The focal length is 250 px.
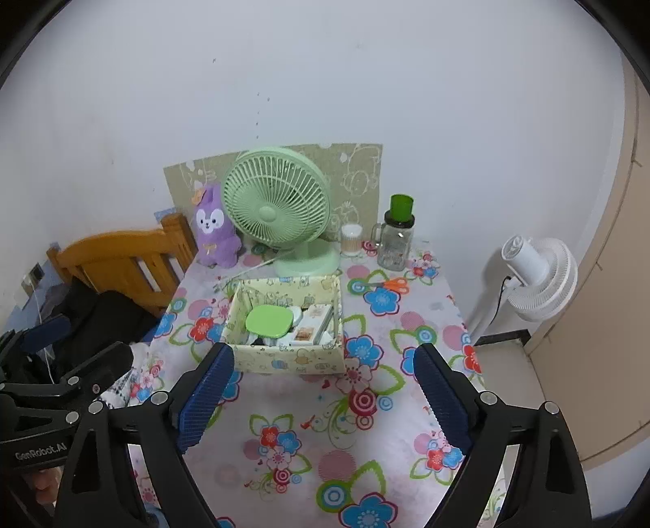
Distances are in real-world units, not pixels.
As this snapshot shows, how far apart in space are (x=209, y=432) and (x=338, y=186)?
2.050 ft

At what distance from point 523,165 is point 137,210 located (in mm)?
1235

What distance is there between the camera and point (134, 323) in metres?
0.79

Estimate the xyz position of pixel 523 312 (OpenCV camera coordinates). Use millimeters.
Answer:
(625, 107, 594)

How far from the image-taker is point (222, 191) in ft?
1.46

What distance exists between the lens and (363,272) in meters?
0.62

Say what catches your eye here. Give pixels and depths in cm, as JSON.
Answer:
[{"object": "pale yellow patterned storage box", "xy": [284, 360], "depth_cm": 37.9}, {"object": "purple plush toy", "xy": [215, 228], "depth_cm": 59.6}, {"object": "cotton-swab jar", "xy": [352, 240], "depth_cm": 63.7}, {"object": "green desk fan", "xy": [280, 207], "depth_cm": 42.0}, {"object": "white fan", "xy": [536, 276], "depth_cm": 55.7}, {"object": "green oval lid", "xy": [269, 321], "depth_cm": 46.1}]

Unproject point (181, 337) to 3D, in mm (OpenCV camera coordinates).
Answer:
(-320, 135, 491)

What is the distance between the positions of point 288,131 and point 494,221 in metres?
0.68

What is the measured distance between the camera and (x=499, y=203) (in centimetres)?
62.2

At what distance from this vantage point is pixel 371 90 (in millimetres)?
447

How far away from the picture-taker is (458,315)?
501mm

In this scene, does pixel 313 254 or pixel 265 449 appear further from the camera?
pixel 313 254

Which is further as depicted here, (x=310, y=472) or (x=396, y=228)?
(x=396, y=228)

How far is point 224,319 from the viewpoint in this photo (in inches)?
20.84

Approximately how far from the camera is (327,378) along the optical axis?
420 mm

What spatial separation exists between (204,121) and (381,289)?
1.993ft

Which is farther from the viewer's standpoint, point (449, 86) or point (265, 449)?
point (449, 86)
